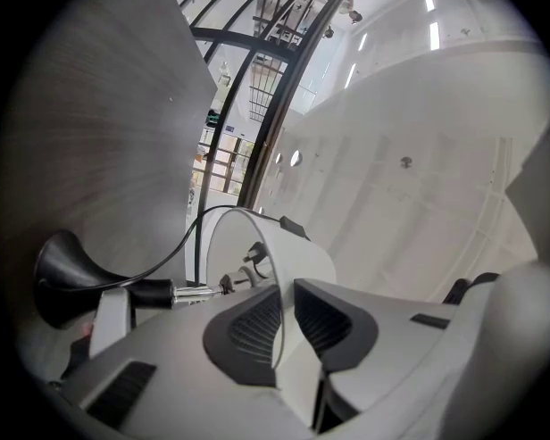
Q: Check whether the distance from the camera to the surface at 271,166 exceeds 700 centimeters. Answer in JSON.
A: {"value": false}
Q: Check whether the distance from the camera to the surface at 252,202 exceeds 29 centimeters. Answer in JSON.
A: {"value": true}
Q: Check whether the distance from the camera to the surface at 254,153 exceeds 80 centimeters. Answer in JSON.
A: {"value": false}
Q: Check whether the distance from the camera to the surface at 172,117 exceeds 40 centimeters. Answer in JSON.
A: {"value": false}
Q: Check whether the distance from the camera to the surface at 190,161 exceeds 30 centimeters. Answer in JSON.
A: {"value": true}
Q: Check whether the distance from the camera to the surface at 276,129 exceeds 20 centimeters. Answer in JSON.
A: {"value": true}
